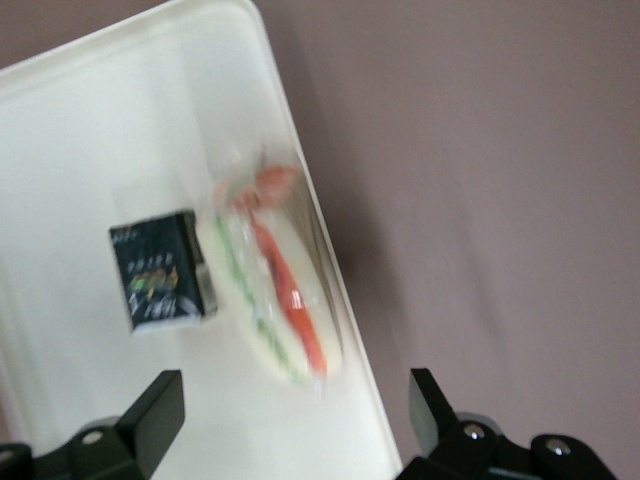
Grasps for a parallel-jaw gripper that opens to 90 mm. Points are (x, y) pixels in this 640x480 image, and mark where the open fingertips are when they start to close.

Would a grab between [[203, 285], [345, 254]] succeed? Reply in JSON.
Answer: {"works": true}

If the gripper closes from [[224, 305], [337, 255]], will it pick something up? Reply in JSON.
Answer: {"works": true}

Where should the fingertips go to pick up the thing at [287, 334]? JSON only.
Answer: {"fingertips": [[222, 306], [342, 268]]}

